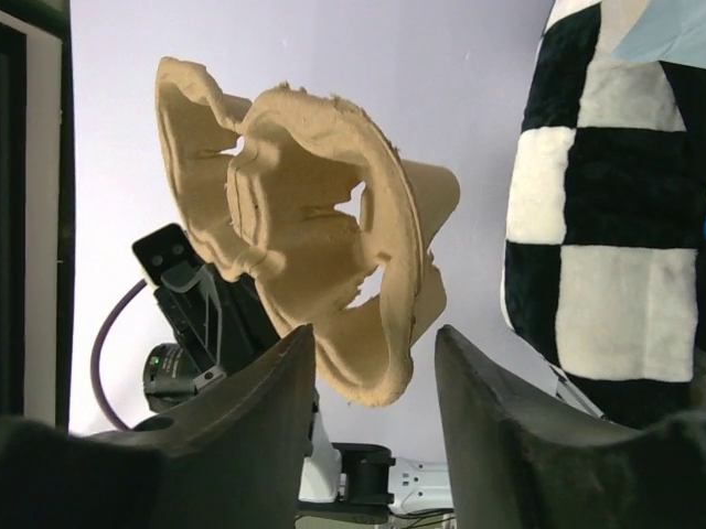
**Question:** Depth reading at the spot at x=472, y=411?
**Answer:** The spot at x=472, y=411 sits about 8.3 cm away.

**Question:** Where along the depth axis is the spot at x=612, y=73, counting from the camera?
**Answer:** Close to 50.9 cm.

**Question:** Estimate how far from the lens the spot at x=22, y=90 is.
**Answer:** About 147.1 cm from the camera.

**Question:** Estimate the real-world distance between the spot at x=88, y=36 and the spot at x=612, y=73.
**Answer:** ~79.3 cm

**Question:** Guess how far the spot at x=601, y=299 is from the lens.
**Answer:** Somewhere near 51.8 cm.

**Question:** Tell me how far into the scene the spot at x=88, y=36 sits, measured from the camera.
**Answer:** Its depth is about 80.2 cm.

**Question:** Range to the spot at x=94, y=257?
**Answer:** Depth: 86.7 cm.

